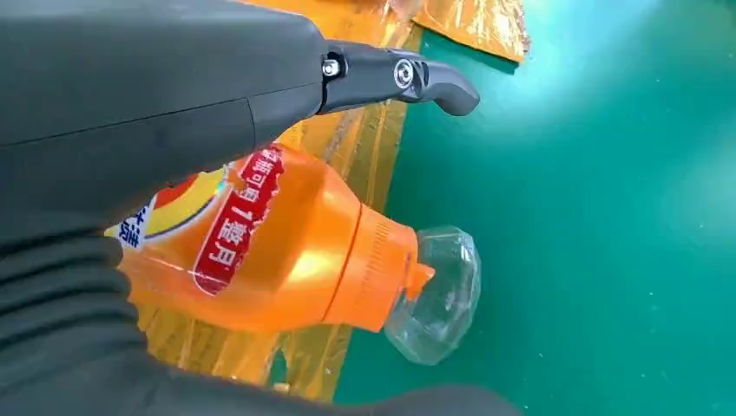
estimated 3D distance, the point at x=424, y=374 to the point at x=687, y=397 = 0.13 meters
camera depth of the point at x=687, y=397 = 0.17 meters
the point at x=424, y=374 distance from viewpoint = 0.15 meters
